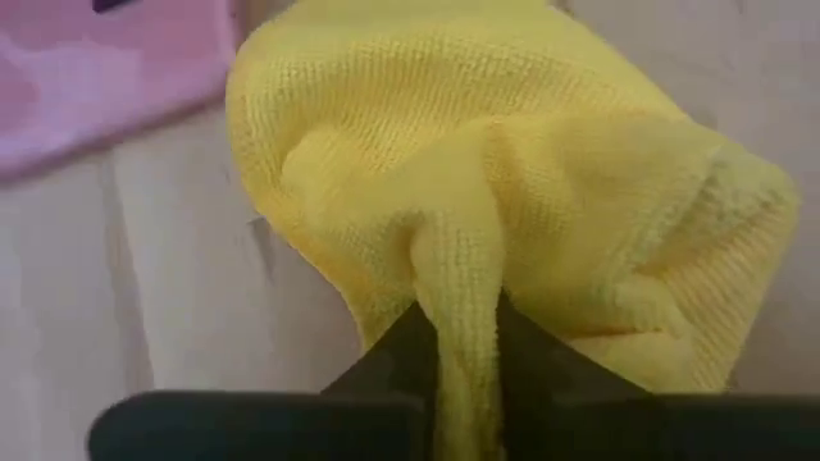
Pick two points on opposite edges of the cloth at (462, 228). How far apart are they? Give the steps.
Physical size: about 9.5 cm
Edge pixels: (351, 310), (656, 87)
Size in the image = sqrt((656 - 351)^2 + (310 - 87)^2) = 378 px
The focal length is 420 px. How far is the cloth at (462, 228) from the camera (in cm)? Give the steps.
Depth = focal length * physical size / size in the image = 420 * 9.5 / 378 = 10.6 cm
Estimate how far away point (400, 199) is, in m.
0.093
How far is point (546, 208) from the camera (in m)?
0.097
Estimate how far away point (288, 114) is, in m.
0.104
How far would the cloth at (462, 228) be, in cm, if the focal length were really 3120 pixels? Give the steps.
Depth = focal length * physical size / size in the image = 3120 * 9.5 / 378 = 78.4 cm
